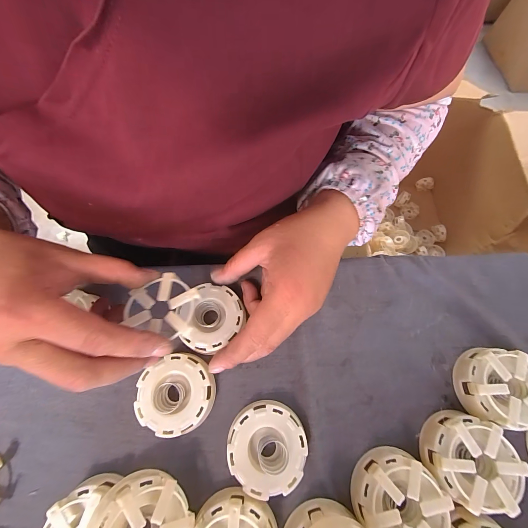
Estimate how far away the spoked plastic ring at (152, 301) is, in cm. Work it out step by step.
Edge pixels: (129, 293), (193, 314)
Physical size ≈ 5.4 cm
Size in pixels = √((193 − 129)² + (314 − 293)²) = 67 px
Focal length ≈ 270 px
Depth = focal length × physical size / size in pixels = 270 × 5.4 / 67 = 21.8 cm
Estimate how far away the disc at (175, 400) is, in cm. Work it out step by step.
Edge pixels: (175, 353), (175, 437)
Physical size ≈ 7.5 cm
Size in pixels = 437 − 353 = 84 px
Depth = focal length × physical size / size in pixels = 270 × 7.5 / 84 = 24.1 cm
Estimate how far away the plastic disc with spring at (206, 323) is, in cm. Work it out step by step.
Edge pixels: (232, 290), (187, 346)
Physical size ≈ 7.0 cm
Size in pixels = √((232 − 187)² + (346 − 290)²) = 72 px
Depth = focal length × physical size / size in pixels = 270 × 7.0 / 72 = 26.2 cm
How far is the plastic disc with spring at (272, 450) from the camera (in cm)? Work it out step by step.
Edge pixels: (267, 399), (267, 501)
Physical size ≈ 8.3 cm
Size in pixels = 501 − 399 = 102 px
Depth = focal length × physical size / size in pixels = 270 × 8.3 / 102 = 22.0 cm
